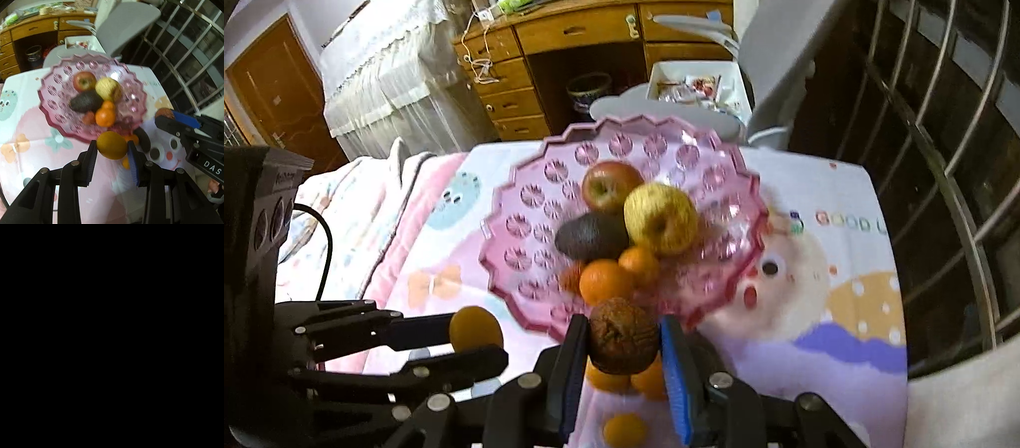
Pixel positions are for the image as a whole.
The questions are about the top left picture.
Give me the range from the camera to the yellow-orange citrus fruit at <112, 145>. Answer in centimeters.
10.7 centimeters
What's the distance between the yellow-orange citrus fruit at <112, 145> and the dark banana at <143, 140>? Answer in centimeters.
19.0 centimeters
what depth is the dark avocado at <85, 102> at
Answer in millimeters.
240 millimeters
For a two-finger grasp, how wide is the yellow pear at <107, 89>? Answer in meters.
0.073 meters
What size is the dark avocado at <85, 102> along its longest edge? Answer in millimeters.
85 millimeters
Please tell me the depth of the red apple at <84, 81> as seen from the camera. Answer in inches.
10.3 inches
